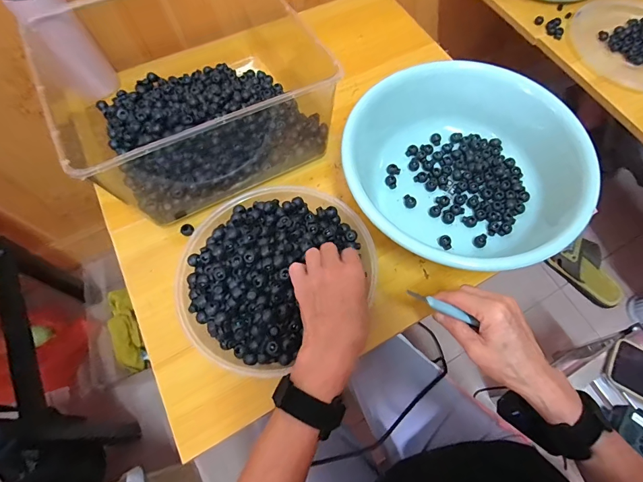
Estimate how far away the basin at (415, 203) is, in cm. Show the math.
Opposite edges: (343, 167), (600, 167)
True span ≈ 33.9 cm
Span in pixels = 600 - 343 = 257 px
Focal length ≈ 380 px
Distance from the camera = focal length × true span / span in pixels = 380 × 33.9 / 257 = 50.1 cm
